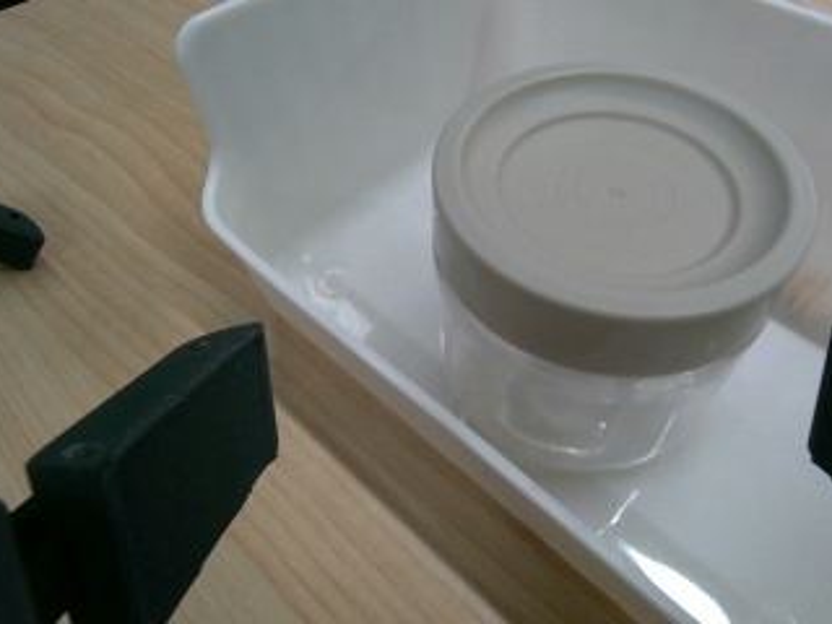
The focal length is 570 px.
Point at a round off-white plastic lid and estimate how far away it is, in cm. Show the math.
Location: (627, 206)
Opposite edges: (436, 195), (804, 250)
Apparent size = sqrt((804 - 436)^2 + (250 - 195)^2) = 372 px
Actual size: about 7.1 cm
Depth = focal length * actual size / apparent size = 570 * 7.1 / 372 = 10.9 cm
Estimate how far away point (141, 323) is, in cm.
20.4
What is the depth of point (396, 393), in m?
0.14
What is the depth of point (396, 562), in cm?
15.8
